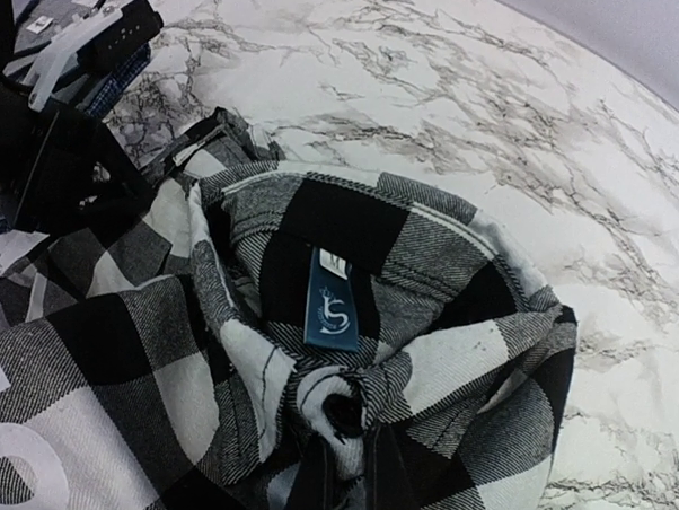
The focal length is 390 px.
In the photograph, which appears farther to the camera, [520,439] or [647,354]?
[647,354]

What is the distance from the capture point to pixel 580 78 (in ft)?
0.98

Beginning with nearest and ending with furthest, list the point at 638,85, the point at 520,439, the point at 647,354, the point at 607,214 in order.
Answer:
the point at 520,439 → the point at 647,354 → the point at 607,214 → the point at 638,85

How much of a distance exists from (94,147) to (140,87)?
0.523 ft

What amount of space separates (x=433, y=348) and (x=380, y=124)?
19.2 cm

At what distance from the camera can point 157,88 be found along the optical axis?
29.4 centimetres

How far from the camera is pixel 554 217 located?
0.825 feet

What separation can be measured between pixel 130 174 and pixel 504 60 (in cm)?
31.9

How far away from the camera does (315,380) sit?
121 millimetres

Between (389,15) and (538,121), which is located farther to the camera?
(389,15)

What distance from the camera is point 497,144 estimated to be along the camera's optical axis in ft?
0.89

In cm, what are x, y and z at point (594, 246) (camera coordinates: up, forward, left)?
(0.6, 24.4, -18.8)

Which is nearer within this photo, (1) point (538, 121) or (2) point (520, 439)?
(2) point (520, 439)

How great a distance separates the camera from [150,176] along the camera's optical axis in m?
0.25

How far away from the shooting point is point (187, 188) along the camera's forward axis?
0.24 metres

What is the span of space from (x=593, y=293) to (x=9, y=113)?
36.8cm

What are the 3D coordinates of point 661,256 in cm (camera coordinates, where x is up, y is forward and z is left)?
(-0.2, 24.1, -26.2)

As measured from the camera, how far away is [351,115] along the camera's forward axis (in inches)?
10.96

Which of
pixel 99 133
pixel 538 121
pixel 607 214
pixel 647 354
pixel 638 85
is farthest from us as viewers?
pixel 638 85

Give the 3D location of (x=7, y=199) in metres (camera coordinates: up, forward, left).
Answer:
(0.029, 0.151, 0.175)

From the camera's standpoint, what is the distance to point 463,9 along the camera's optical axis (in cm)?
32.4

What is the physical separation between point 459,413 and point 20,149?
0.24 metres

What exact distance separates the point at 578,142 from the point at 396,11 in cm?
20.6
